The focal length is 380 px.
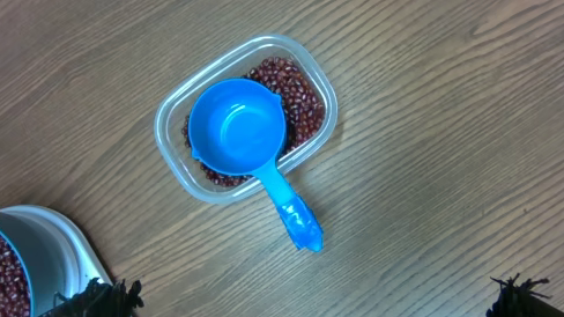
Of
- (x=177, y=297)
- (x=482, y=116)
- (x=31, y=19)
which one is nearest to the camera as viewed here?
(x=482, y=116)

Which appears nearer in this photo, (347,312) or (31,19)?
(347,312)

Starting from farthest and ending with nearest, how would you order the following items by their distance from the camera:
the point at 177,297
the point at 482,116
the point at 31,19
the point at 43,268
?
the point at 31,19 → the point at 177,297 → the point at 482,116 → the point at 43,268

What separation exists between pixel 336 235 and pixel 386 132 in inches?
4.83

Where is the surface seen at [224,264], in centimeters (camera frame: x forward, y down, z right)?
(41.6, 11.6, -6.2)

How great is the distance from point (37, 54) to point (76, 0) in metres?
0.077

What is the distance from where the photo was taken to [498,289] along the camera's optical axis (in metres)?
0.372

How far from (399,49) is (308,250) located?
0.238 meters

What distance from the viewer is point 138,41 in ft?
1.438

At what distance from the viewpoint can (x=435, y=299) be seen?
0.381 metres

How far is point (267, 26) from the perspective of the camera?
16.43 inches

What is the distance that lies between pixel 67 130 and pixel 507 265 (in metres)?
0.508

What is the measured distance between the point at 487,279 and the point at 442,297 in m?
0.051

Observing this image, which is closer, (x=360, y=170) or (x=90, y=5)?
(x=360, y=170)

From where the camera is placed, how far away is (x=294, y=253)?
0.405m

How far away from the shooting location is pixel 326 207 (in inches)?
15.81

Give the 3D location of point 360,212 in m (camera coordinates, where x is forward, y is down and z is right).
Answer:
(0.396, 0.058, 0.084)

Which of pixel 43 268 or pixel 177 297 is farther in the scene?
pixel 177 297

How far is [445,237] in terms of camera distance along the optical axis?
1.254ft

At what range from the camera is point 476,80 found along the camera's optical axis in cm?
38.3

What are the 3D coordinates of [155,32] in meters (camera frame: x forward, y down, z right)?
(0.436, -0.141, -0.141)

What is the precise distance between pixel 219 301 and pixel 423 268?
0.738 feet

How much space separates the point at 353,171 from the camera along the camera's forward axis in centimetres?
39.9
